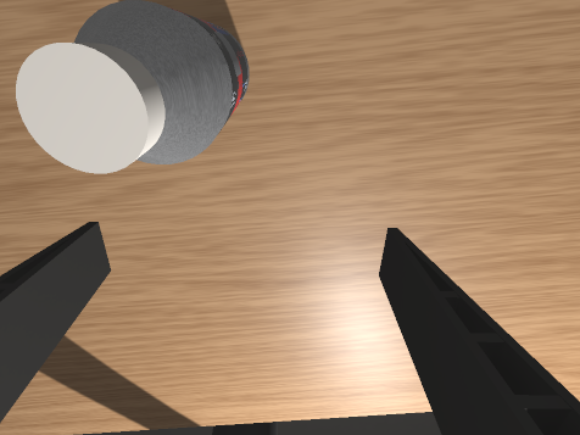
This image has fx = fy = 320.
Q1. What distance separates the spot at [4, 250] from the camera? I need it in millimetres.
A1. 263 millimetres.

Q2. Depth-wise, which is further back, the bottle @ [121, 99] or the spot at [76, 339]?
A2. I think the spot at [76, 339].

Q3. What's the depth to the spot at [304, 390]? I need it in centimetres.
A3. About 35.9 centimetres.

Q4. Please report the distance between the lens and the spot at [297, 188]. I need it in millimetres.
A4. 246 millimetres.

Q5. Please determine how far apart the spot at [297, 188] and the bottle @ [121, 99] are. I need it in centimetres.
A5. approx 17.8 centimetres

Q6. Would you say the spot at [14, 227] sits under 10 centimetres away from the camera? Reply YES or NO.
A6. NO

